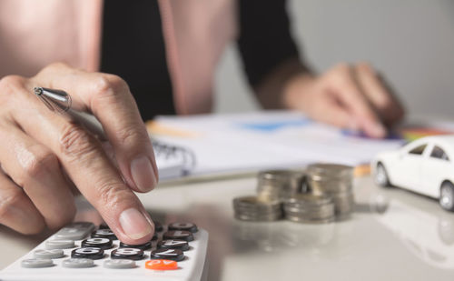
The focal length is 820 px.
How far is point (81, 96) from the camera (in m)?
0.386
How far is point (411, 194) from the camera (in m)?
0.474
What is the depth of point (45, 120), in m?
0.388
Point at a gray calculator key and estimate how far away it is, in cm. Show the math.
Location: (74, 231)
Edge pixels: (54, 236), (93, 226)
Size in the image = √((93 - 54)² + (236 - 226)²) = 40 px
Actual size ≈ 1.8 cm
Distance from the camera = focal length × actual size / size in the image = 820 × 1.8 / 40 = 36.9 cm
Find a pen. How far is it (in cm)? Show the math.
Location: (67, 111)
Edge pixels: (34, 87), (106, 137)
Size in the image = √((106 - 34)² + (137 - 87)²) = 88 px
Actual size ≈ 3.8 cm
Distance from the camera = focal length × actual size / size in the image = 820 × 3.8 / 88 = 35.4 cm
